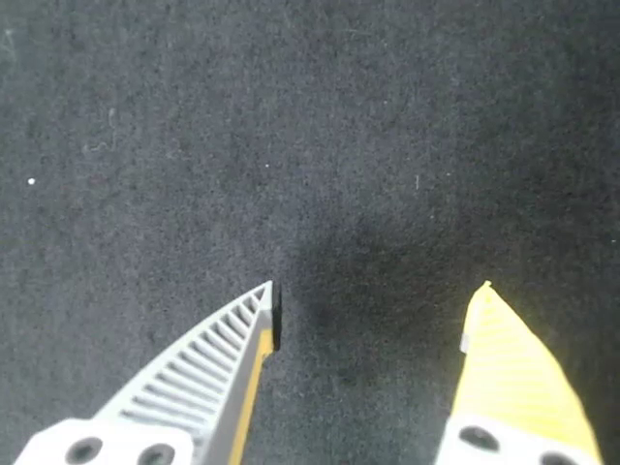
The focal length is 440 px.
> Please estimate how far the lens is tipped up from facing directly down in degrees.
5°
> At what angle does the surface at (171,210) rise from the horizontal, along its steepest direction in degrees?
0°
